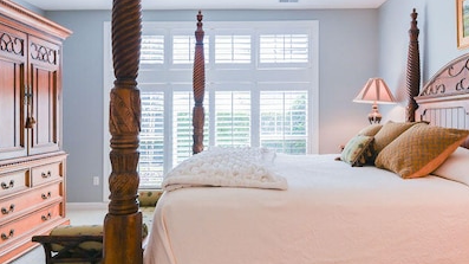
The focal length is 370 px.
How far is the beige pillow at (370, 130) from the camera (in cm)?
307.0
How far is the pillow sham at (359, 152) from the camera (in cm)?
256.8
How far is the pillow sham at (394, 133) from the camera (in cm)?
262.1
